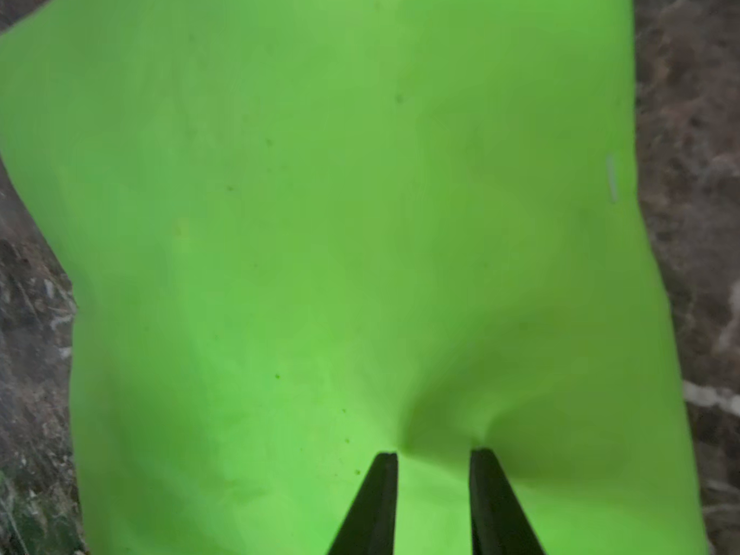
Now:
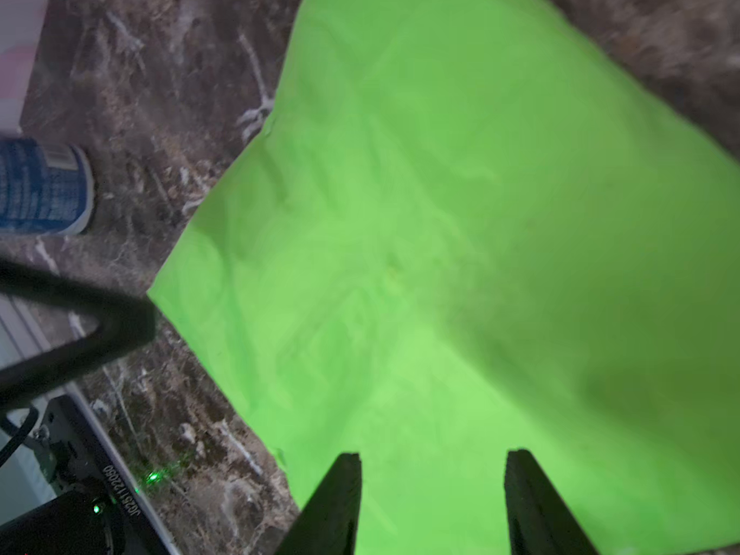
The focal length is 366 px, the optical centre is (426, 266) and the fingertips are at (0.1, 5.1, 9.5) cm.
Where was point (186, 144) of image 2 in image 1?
[47, 254]
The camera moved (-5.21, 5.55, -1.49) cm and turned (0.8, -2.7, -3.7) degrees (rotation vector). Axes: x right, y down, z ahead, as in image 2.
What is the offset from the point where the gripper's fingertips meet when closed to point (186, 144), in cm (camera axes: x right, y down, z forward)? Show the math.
In image 1: (47, 254)
Lens distortion: small
With the camera's turn undone = (47, 254) rotated by (-0.8, 2.7, 3.7) degrees = (83, 237)
Shift in x = 83 − 186 = -103 px
Pixels from centre = 83 − 426 = -343 px
Depth = (focal length × move right − pixels from centre × move ahead) ÷ shift = (366 × (-5.21) − (-343) × (-1.49)) ÷ (-103) = (-1906.86 − 511.07) ÷ (-103) = -2417.93 ÷ (-103) = 23.5 cm
Right of the camera ≈ -15.5 cm
Down from the camera ≈ -7.3 cm
From the fingertips = (right, down, depth) − fingertips = (-15.5, -7.3, 23.5) − (0.1, 5.1, 9.5) = (-15.6, -12.4, 14.0) cm
If I closed now, would that point be between the fingertips? no
